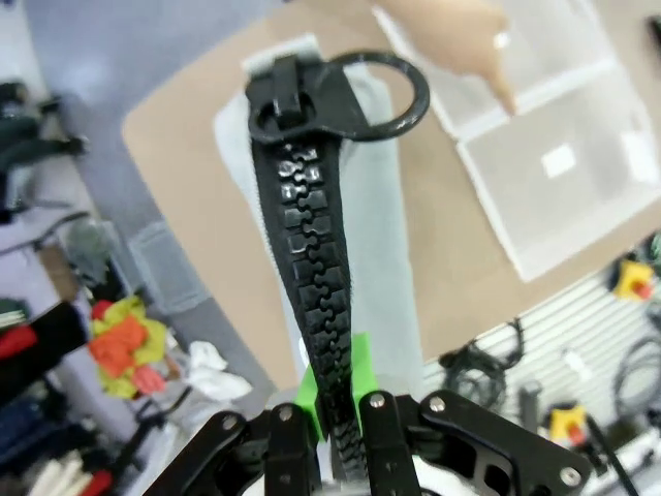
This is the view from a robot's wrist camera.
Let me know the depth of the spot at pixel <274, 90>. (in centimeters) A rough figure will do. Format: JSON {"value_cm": 11}
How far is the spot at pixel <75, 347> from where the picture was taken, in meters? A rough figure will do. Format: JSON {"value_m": 1.31}
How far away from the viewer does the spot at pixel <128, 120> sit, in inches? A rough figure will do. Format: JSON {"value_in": 20}
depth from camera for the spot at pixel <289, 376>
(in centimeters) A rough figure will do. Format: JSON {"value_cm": 59}
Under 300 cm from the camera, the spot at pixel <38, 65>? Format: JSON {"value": true}
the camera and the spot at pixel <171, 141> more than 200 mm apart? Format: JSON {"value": true}
